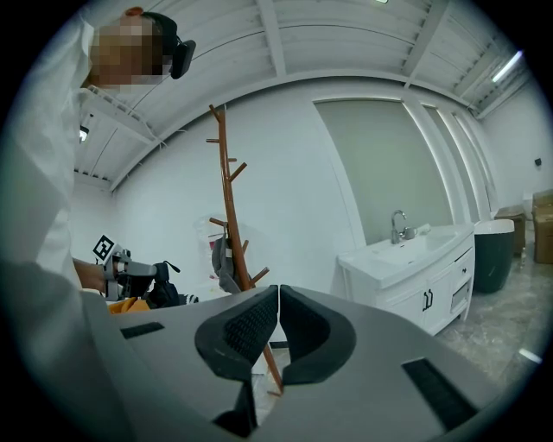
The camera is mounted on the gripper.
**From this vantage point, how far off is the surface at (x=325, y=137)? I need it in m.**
about 1.059 metres

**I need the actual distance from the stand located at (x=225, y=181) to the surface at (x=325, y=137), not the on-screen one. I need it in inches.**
about 42.4 inches

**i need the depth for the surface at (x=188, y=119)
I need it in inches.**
about 47.7 inches

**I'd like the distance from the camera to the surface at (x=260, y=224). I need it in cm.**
about 107.8 centimetres

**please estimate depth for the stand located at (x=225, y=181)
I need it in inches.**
about 18.4 inches

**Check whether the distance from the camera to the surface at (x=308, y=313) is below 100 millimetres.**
yes

